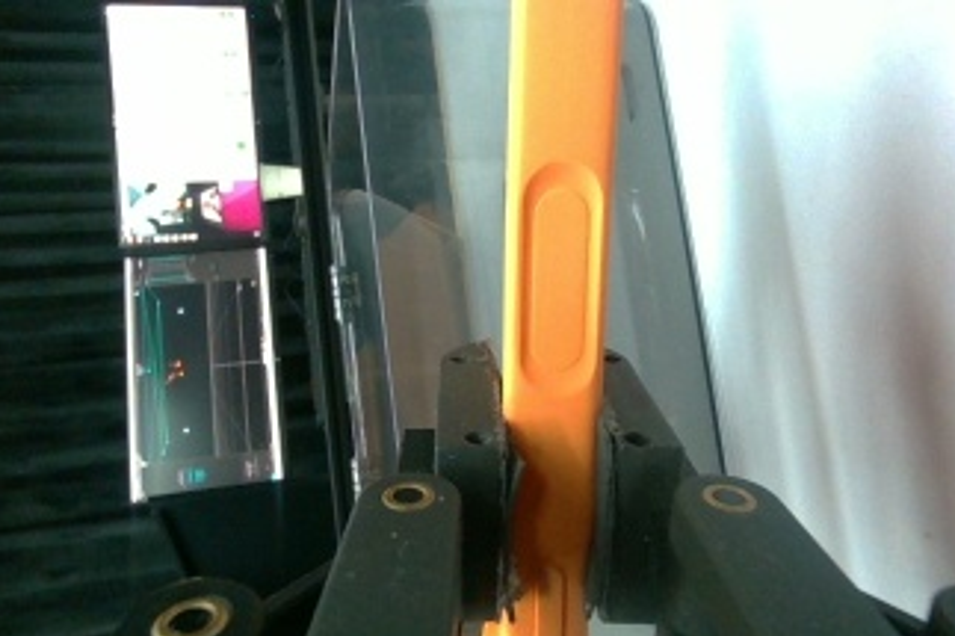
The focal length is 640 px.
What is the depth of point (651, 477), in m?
0.08
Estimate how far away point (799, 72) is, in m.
0.15
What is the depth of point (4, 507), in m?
2.01
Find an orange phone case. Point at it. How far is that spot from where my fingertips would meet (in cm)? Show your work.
Where the fingertips would meet: at (527, 397), depth ≈ 11.4 cm
Orange phone case: at (566, 34), depth ≈ 7.7 cm
Ahead = object depth - fingertip depth = 7.7 - 11.4 = -3.7 cm
Right of the fingertips ≈ 0.2 cm
Down from the fingertips ≈ -4.6 cm
Straight-line distance = √(ahead² + right² + down²) = √((-3.7)² + 0.2² + (-4.6)²) = 5.9 cm
